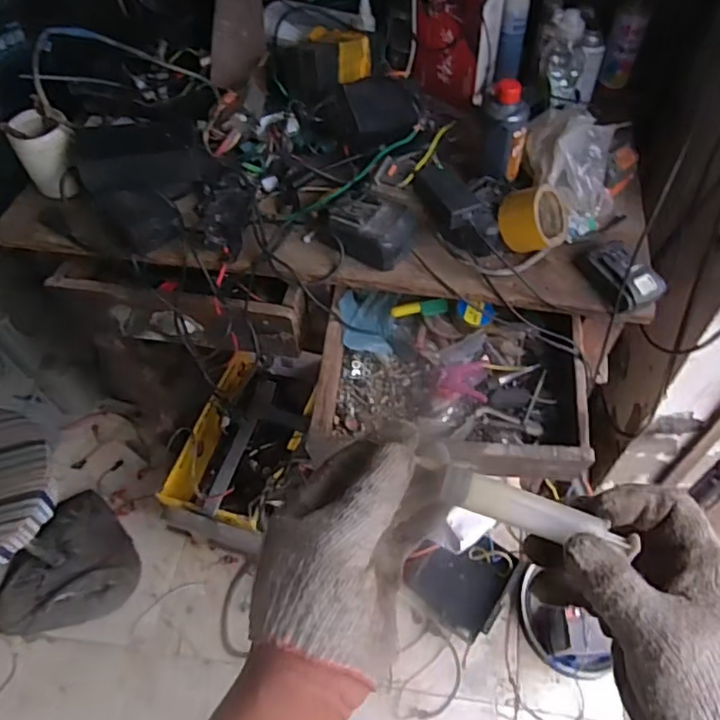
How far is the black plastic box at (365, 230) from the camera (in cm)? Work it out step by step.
Edges: (324, 229), (416, 229)
True span ≈ 13.2 cm
Span in pixels = 416 − 324 = 92 px
Focal length ≈ 600 px
Distance from the camera = focal length × true span ÷ span in pixels = 600 × 13.2 ÷ 92 = 86.1 cm
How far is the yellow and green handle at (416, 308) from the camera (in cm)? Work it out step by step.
Edges: (390, 311), (449, 306)
True span ≈ 9.2 cm
Span in pixels = √((449 − 390)² + (311 − 306)²) = 59 px
Distance from the camera = focal length × true span ÷ span in pixels = 600 × 9.2 ÷ 59 = 93.6 cm
